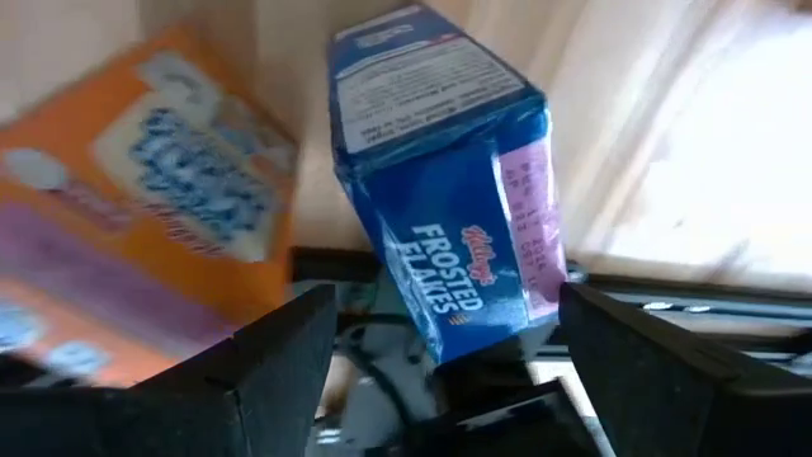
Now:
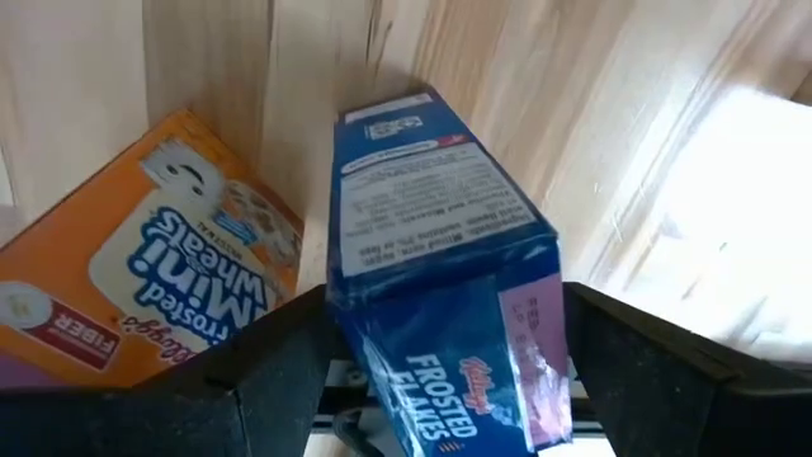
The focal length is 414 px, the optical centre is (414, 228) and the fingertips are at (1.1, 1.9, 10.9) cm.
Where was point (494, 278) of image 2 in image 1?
[489, 143]
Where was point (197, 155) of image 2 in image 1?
[192, 68]
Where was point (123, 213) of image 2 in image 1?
[120, 108]
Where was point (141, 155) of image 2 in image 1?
[135, 61]
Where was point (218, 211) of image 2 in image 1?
[217, 120]
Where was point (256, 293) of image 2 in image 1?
[258, 197]
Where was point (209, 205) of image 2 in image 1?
[207, 113]
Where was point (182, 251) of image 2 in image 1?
[183, 149]
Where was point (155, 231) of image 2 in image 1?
[155, 128]
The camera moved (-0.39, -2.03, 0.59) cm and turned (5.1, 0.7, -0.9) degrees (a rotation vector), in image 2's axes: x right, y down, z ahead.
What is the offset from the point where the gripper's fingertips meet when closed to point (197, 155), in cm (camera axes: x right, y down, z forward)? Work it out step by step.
Match in image 1: (192, 68)
Lens distortion: small
Without the rotation = (192, 68) rotated by (-5.1, -0.7, 0.9) degrees = (194, 105)
Disparity in y = 105 − 155 = -50 px
Pixels from centre = 105 − 228 = -123 px
Depth = (focal length × move down − pixels from centre × move ahead) ÷ disparity = (414 × (-2.03) − (-123) × 0.59) ÷ (-50) = (-840.42 − (-72.57)) ÷ (-50) = -767.85 ÷ (-50) = 15.4 cm
Right of the camera = (x − centre x) × depth ÷ focal length = (197 − 414) × 15.4 ÷ 414 = -8.1 cm
Down from the camera = (y − centre y) × depth ÷ focal length = (155 − 228) × 15.4 ÷ 414 = -2.7 cm
From the fingertips = (right, down, depth) − fingertips = (-8.1, -2.7, 15.4) − (1.1, 1.9, 10.9) = (-9.2, -4.6, 4.5) cm
Is that point where the fingertips would close? no
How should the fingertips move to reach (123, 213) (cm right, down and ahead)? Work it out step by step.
Match in image 1: (120, 108)
Lens distortion: small
Without the rotation = (120, 108) rotated by (-5.1, -0.7, 0.9) degrees = (121, 142)
Disparity in y = 142 − 213 = -71 px
Pixels from centre = 142 − 228 = -86 px
Depth = (focal length × move down − pixels from centre × move ahead) ÷ disparity = (414 × (-2.03) − (-86) × 0.59) ÷ (-71) = (-840.42 − (-50.74)) ÷ (-71) = -789.68 ÷ (-71) = 11.1 cm
Right of the camera = (x − centre x) × depth ÷ focal length = (123 − 414) × 11.1 ÷ 414 = -7.8 cm
Down from the camera = (y − centre y) × depth ÷ focal length = (213 − 228) × 11.1 ÷ 414 = -0.4 cm
From the fingertips = (right, down, depth) − fingertips = (-7.8, -0.4, 11.1) − (1.1, 1.9, 10.9) = (-8.9, -2.3, 0.2) cm
Is that point where the fingertips would close? no
